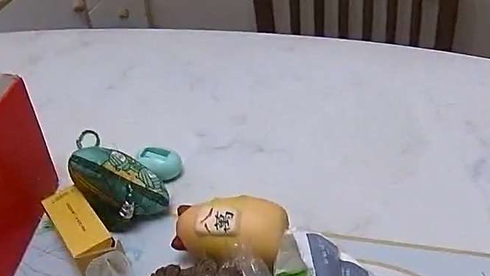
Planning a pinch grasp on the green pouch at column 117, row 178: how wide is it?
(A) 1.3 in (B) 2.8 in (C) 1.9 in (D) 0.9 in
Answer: C
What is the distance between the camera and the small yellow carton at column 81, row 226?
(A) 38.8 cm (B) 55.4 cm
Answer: A
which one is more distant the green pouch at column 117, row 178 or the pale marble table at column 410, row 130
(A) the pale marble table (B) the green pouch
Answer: A
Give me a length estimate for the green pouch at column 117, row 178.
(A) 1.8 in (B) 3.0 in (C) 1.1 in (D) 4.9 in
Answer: B
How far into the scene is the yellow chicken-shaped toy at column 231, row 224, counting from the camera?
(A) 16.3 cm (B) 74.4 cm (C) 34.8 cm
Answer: C
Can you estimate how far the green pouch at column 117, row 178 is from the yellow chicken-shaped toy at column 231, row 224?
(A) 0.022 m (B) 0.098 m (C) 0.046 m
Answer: B
